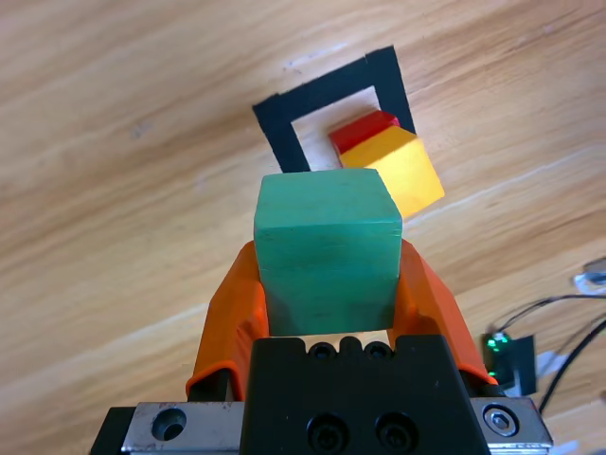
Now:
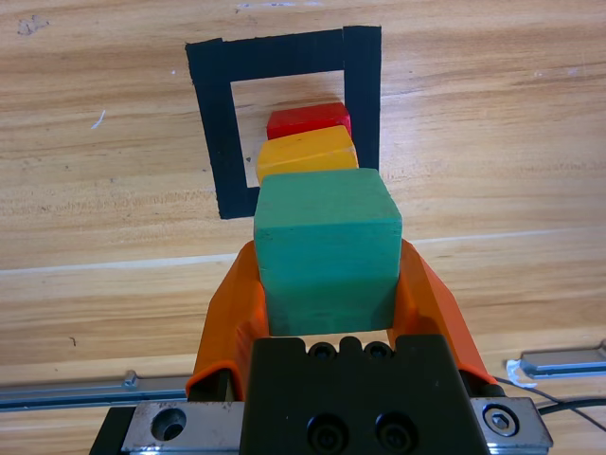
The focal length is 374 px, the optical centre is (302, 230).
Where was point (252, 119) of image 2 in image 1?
[314, 145]
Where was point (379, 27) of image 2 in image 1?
[391, 46]
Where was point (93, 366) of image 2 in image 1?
hidden
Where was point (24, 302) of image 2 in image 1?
[165, 350]
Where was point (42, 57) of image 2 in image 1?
[150, 150]
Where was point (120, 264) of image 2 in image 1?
hidden
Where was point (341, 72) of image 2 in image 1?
[372, 87]
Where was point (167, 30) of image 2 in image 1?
[237, 100]
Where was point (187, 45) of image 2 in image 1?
[254, 107]
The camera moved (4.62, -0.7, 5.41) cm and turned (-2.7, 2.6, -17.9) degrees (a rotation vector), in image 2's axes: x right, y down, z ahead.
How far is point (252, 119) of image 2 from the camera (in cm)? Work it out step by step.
Same point in image 1: (314, 145)
Lens distortion: small
Corrected for the turn = (314, 145) rotated by (2.7, -2.6, 17.9) degrees = (326, 132)
Disparity in x = 326 - 252 = 74 px
Pixels from centre = 326 - 302 = 24 px
Depth = (focal length * move right - pixels from centre * move ahead) / disparity = (374 * 4.62 - 24 * 5.41) / 74 = (1727.88 - 129.84) / 74 = 1598.04 / 74 = 21.6 cm
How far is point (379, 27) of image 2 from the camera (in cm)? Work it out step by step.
Same point in image 1: (391, 46)
Lens distortion: small
Corrected for the turn = (391, 46) rotated by (2.7, -2.6, 17.9) degrees = (431, 61)
Disparity in x = 431 - 379 = 52 px
Pixels from centre = 431 - 302 = 129 px
Depth = (focal length * move right - pixels from centre * move ahead) / disparity = (374 * 4.62 - 129 * 5.41) / 52 = (1727.88 - 697.89) / 52 = 1029.99 / 52 = 19.8 cm
